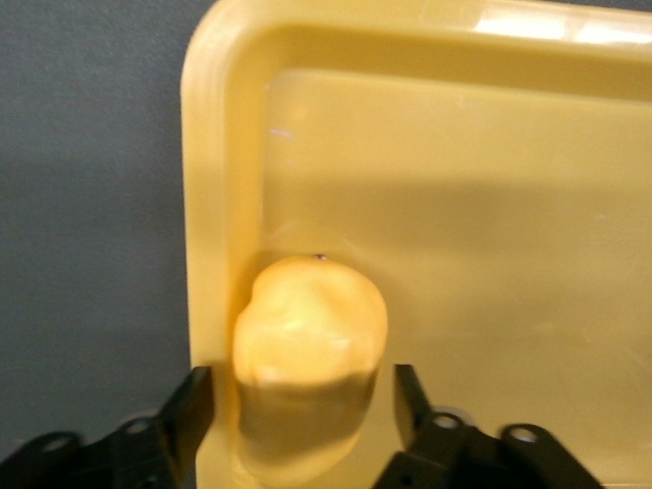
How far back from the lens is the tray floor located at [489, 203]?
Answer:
~17.5 centimetres.
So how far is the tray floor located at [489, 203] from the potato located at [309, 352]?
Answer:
~10.4 centimetres.
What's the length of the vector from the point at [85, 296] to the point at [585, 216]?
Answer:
~23.0 centimetres.
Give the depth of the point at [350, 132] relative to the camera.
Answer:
~15.9 centimetres.
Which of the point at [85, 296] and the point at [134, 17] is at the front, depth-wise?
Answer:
The point at [134, 17].
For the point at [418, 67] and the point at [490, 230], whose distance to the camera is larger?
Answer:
The point at [490, 230].
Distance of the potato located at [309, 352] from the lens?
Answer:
~13.6 centimetres.
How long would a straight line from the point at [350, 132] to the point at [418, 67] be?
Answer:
~3.4 centimetres.
